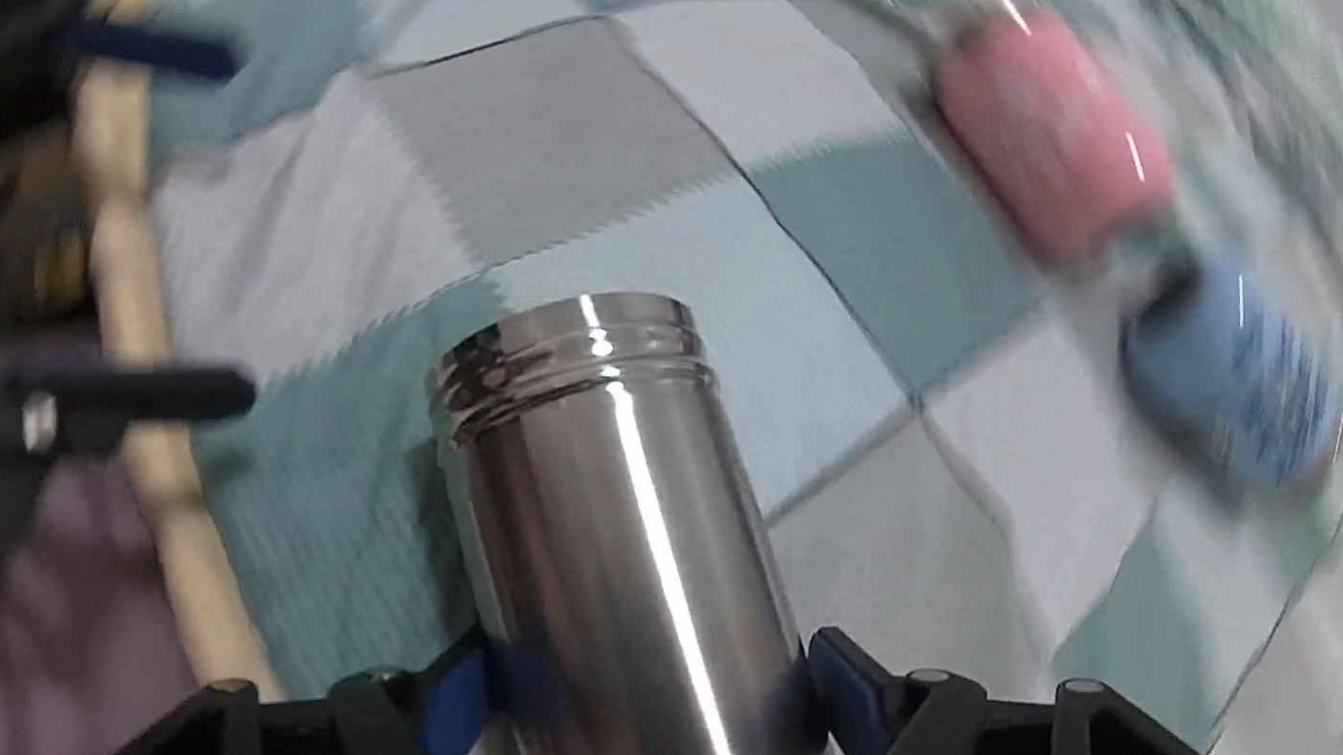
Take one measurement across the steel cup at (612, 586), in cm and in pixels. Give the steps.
Physical size ≈ 5.4 cm
Endpoints: (480, 620), (770, 546)
Size in the image = √((770 − 480)² + (620 − 546)²) = 299 px
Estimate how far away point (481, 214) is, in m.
0.203
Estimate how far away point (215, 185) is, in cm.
18.1
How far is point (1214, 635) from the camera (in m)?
0.242
